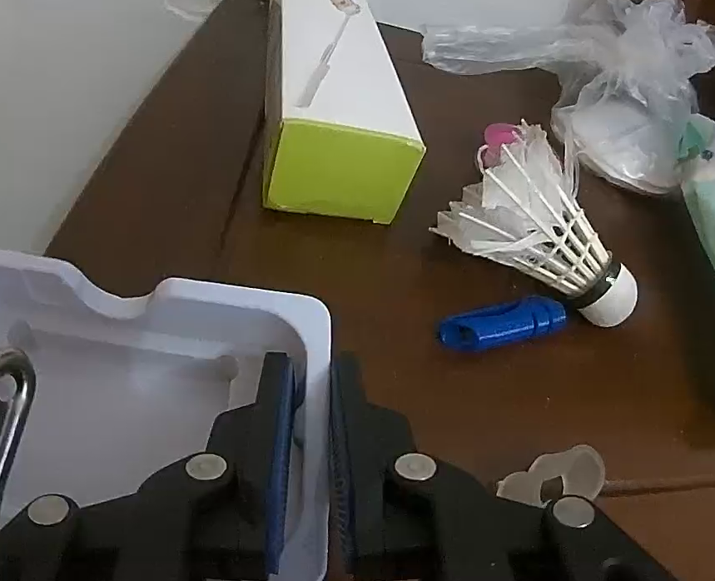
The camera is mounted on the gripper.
Prompt: Guess how far the green-and-white box at (337, 119) is from the lens.
Response: That's 168 millimetres.

Prompt: What depth would a depth sensor at the camera report for the blue cap at (501, 326)?
Response: I'd say 170 millimetres.

Prompt: Compare the depth of the surface at (45, 111) and the crumpled plastic bag at (622, 67); which is closer to the camera?
Response: The closer one is the crumpled plastic bag at (622, 67).

Prompt: The surface at (455, 0) and the shuttlecock at (539, 227): which is further from the camera?
Response: Probably the surface at (455, 0).

